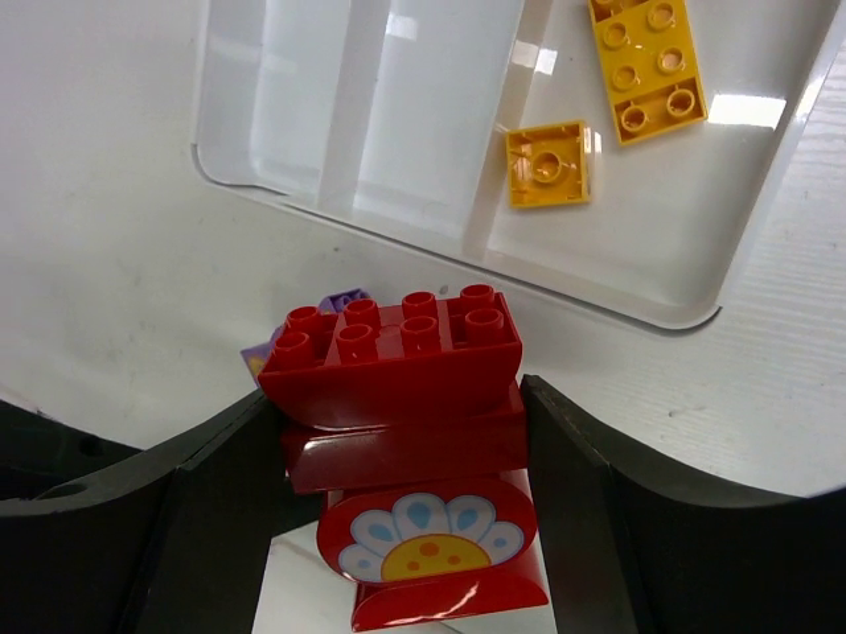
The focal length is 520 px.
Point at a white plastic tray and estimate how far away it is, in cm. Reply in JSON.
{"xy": [365, 111], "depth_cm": 26.5}
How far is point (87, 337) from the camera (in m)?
0.43
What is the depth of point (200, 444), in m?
0.09
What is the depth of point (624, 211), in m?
0.23
